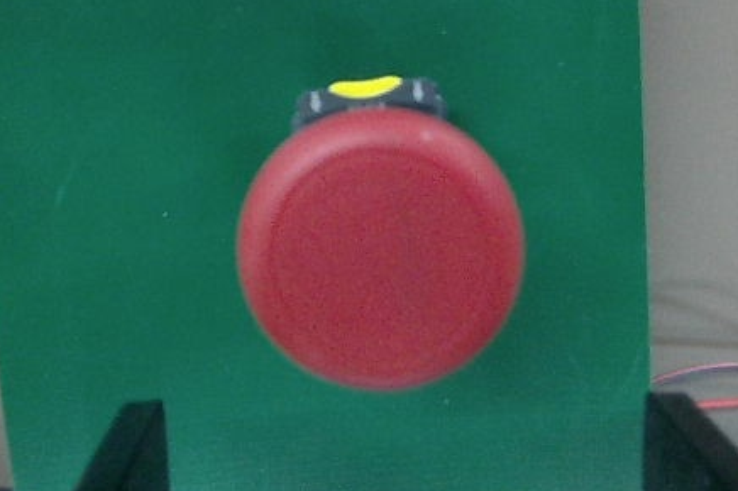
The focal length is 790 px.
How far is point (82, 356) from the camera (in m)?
0.18
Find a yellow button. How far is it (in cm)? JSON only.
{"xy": [369, 87], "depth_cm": 16.8}
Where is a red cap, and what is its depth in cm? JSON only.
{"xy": [383, 256], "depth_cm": 14.2}
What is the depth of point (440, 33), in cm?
16.9
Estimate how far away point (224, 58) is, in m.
0.17
